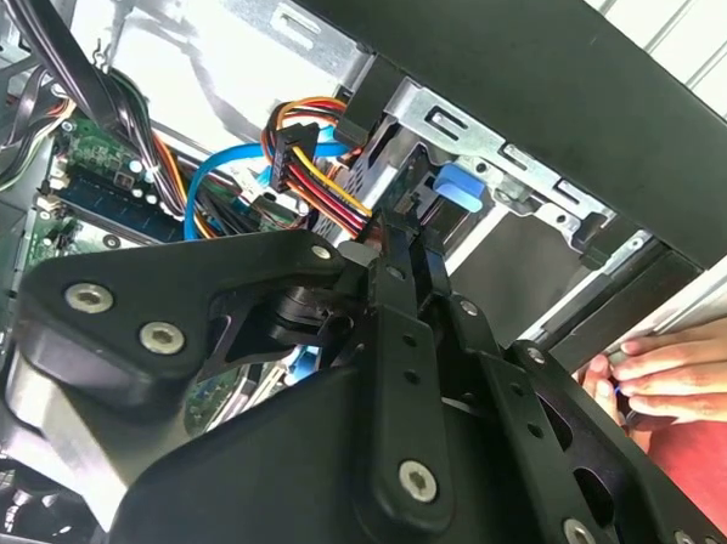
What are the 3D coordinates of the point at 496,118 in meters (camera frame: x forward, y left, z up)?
(0.129, -0.036, 0.042)

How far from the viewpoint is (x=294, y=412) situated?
0.08 m

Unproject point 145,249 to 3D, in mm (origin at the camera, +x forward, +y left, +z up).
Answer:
(87, 39, 4)

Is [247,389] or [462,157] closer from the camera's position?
[462,157]

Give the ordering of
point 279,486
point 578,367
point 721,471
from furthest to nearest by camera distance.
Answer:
point 721,471
point 578,367
point 279,486

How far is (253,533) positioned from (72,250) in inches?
13.94

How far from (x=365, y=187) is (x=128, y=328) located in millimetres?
125

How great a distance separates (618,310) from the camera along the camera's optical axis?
6.69 inches

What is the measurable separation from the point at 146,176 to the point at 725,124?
0.29 metres

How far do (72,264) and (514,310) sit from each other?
0.18 metres

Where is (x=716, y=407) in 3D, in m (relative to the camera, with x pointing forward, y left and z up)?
(0.376, -0.281, -0.108)

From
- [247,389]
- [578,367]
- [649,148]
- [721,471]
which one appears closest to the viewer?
[649,148]

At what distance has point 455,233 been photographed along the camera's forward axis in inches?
6.97

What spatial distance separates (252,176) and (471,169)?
0.484ft

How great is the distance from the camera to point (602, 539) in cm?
6.9

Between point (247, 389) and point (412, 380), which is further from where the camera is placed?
point (247, 389)

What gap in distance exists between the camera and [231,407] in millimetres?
346

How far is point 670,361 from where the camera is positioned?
1.263 feet

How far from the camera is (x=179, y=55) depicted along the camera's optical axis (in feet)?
0.93

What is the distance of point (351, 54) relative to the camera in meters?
0.12

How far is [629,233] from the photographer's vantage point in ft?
0.51

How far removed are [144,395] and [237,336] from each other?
1.65 inches

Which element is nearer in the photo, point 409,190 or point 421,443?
point 421,443
